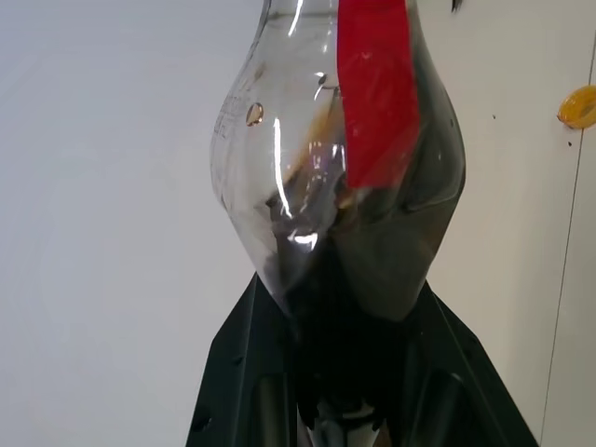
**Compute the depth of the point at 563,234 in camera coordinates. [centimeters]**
26.3 centimeters.

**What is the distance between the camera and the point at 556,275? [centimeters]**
25.8 centimeters.

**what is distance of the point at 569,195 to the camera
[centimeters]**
27.1 centimeters.

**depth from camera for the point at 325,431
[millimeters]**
73 millimeters.

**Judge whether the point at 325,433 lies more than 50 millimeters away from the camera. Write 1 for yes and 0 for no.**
1

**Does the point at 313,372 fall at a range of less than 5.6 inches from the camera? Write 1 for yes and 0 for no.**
1

